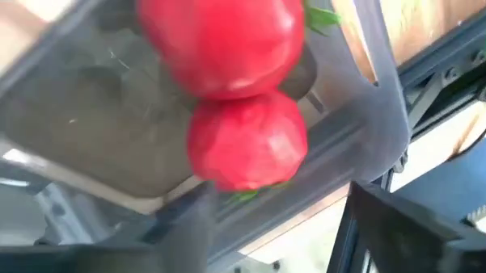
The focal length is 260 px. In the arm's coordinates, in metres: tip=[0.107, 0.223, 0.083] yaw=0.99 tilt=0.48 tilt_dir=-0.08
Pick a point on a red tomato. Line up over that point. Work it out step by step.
Red tomato: at (247, 140)
Going straight down, the gripper lands at: (278, 165)
Error right in the image ≈ -0.013 m
Error up in the image ≈ 0.013 m
Image right, in the arm's axes = (cos(yaw), sin(yaw)) = (cos(0.99), sin(0.99)) = (0.549, 0.836)
Image up, in the arm's axes = (-sin(yaw), cos(yaw)) = (-0.836, 0.549)
Move = error right × image right + error up × image up = -0.013 × (0.549, 0.836) + 0.013 × (-0.836, 0.549) = (-0.018, -0.004) m
New position = tip + move = (0.107, 0.223) + (-0.018, -0.004) = (0.089, 0.219) m
Length of the move = √((-0.018)² + (-0.004)²) = 0.018 m
Lined up to begin with (within 0.02 m)? 0.018 < 0.02, so yes
